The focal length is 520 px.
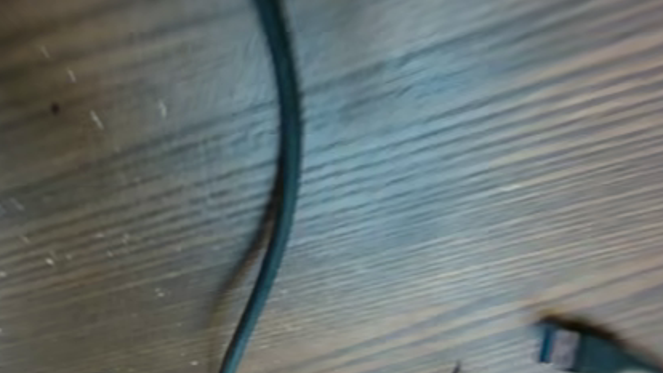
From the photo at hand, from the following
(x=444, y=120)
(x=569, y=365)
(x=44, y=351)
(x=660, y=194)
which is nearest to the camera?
(x=444, y=120)

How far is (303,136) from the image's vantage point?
10.6 centimetres

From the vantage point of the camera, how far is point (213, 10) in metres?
0.085

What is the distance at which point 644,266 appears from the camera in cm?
15.4

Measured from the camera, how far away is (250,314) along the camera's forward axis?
14.2 cm

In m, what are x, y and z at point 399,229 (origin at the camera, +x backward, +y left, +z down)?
(-0.130, -0.016, 0.011)

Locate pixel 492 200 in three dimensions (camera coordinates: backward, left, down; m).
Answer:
(-0.126, -0.037, 0.004)

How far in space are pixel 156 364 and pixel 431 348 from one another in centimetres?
9.3

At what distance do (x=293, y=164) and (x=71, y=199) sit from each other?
50 millimetres

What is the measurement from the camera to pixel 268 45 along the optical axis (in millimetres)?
90

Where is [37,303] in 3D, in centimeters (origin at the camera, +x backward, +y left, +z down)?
(-13.5, 8.1, 3.2)

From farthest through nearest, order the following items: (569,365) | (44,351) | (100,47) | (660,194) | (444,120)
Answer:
(569,365), (44,351), (660,194), (444,120), (100,47)

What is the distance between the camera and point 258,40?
9.0 centimetres

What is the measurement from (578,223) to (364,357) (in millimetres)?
82

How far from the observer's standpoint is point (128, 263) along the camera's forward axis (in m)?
0.127

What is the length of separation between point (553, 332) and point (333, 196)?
0.104 metres

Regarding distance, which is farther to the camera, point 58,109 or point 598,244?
point 598,244

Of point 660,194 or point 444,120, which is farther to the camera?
point 660,194

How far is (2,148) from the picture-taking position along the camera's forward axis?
9.8 centimetres

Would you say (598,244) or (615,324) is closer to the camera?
(598,244)

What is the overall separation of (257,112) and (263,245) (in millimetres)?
40

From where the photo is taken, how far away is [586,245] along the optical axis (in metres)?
0.143

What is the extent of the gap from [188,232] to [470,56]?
7.2cm
